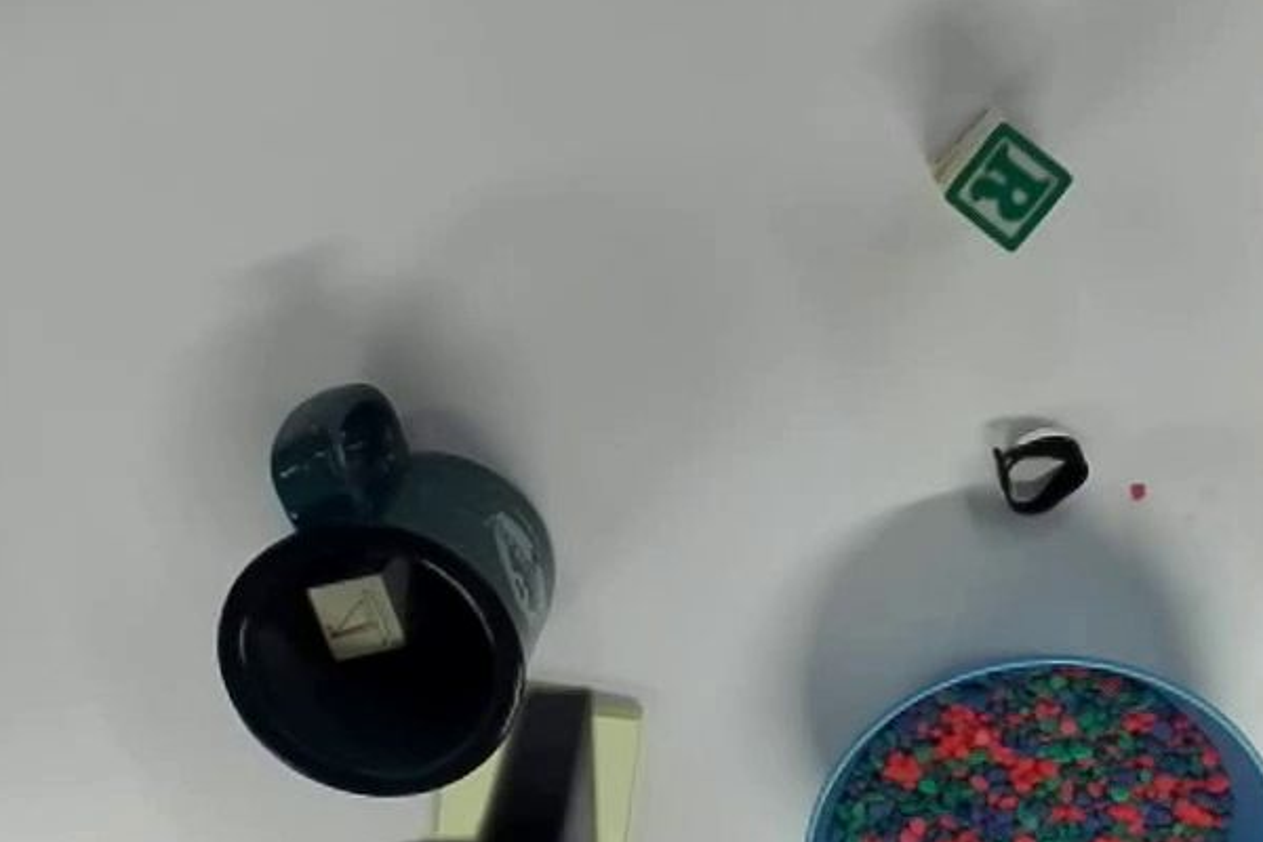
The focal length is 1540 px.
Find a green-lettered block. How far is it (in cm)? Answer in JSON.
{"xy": [1000, 177], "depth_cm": 48.6}
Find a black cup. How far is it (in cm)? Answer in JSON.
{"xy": [373, 672], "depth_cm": 57.8}
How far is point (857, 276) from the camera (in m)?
0.558
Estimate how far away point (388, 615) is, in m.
0.572
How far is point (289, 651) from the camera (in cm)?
55.3
